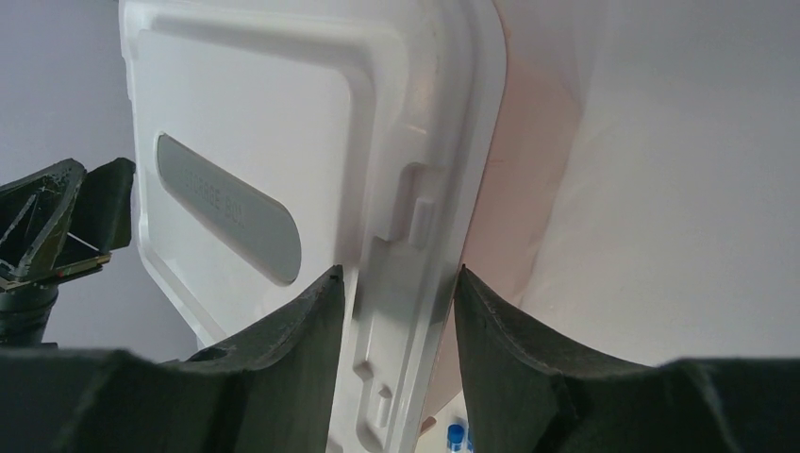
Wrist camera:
Would the lid at pixel [315, 104] need a longer hook than the blue-capped vial at pixel [454, 429] to pull it in to the camera?
A) yes B) no
B
If the gripper swept sideways toward the blue-capped vial at pixel [454, 429], which of its sides, left or right, would the gripper reach first, as seen from the camera?
A) right B) left
B
To widen the gap between the blue-capped vial at pixel [454, 429] and the lid at pixel [315, 104] by moving only the blue-capped vial at pixel [454, 429], should it be shoved left or right in the image?
A) right B) left
A
In top-left-origin pixel coordinates, would checking whether the y of the lid at pixel [315, 104] is below the y of the blue-capped vial at pixel [454, 429] numerically return true?
A) no B) yes
B
